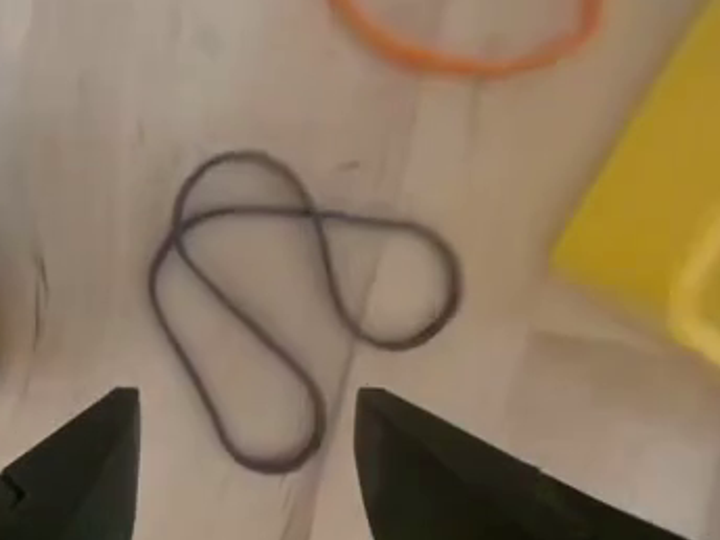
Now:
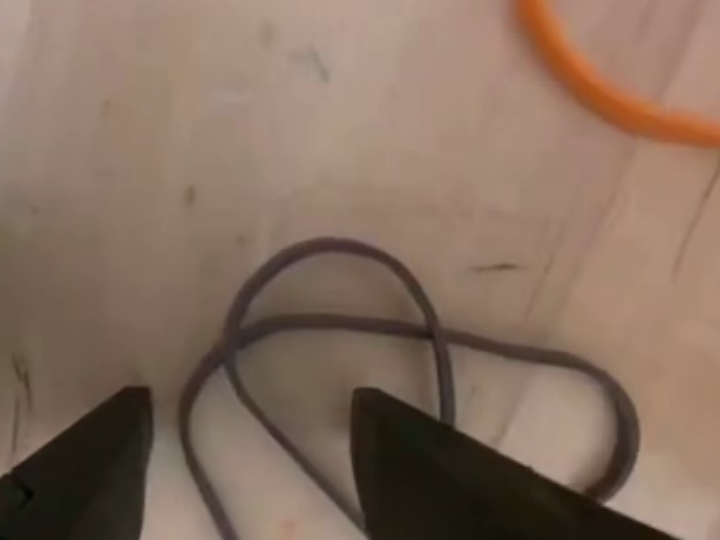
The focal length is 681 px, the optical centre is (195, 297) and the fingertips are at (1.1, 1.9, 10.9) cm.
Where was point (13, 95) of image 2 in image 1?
[20, 70]
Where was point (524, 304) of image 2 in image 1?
[371, 189]
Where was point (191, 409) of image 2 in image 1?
[156, 276]
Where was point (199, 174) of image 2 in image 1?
[145, 117]
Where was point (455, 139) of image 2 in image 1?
[306, 83]
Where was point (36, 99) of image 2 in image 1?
[35, 74]
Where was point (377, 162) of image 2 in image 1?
[259, 101]
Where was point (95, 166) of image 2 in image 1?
[76, 115]
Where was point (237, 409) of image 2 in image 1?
[188, 276]
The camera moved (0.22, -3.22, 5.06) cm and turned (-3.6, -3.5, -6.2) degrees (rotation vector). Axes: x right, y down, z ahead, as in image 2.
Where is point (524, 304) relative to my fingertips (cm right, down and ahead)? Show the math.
In image 1: (371, 189)
Lens distortion: small
Corrected for the turn = (371, 189) rotated by (3.6, 3.5, 6.2) degrees = (432, 165)
Disparity in y = 165 - 304 = -139 px
Pixels from centre = 165 - 297 = -132 px
Depth = (focal length * move down - pixels from centre * move ahead) / disparity = (681 * (-3.22) - (-132) * 5.06) / (-139) = (-2192.82 - (-667.92)) / (-139) = -1524.9 / (-139) = 11.0 cm
Right of the camera = (x - centre x) * depth / focal length = (524 - 195) * 11.0 / 681 = 5.3 cm
Down from the camera = (y - centre y) * depth / focal length = (304 - 297) * 11.0 / 681 = 0.1 cm
Offset = (right, down, depth) - fingertips = (5.3, 0.1, 11.0) - (1.1, 1.9, 10.9) = (4.2, -1.8, 0.1) cm
If I closed now, would that point be between the fingertips? maybe
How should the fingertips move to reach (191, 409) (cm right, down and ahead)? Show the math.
In image 1: (156, 276)
Lens distortion: small
Corrected for the turn = (156, 276) rotated by (3.6, 3.5, 6.2) degrees = (202, 231)
Disparity in y = 231 - 409 = -178 px
Pixels from centre = 231 - 297 = -66 px
Depth = (focal length * move down - pixels from centre * move ahead) / disparity = (681 * (-3.22) - (-66) * 5.06) / (-178) = (-2192.82 - (-333.96)) / (-178) = -1858.86 / (-178) = 10.4 cm
Right of the camera = (x - centre x) * depth / focal length = (191 - 195) * 10.4 / 681 = -0.1 cm
Down from the camera = (y - centre y) * depth / focal length = (409 - 297) * 10.4 / 681 = 1.7 cm
Offset = (right, down, depth) - fingertips = (-0.1, 1.7, 10.4) - (1.1, 1.9, 10.9) = (-1.2, -0.2, -0.5) cm
If I closed now, would that point be between the fingertips? yes
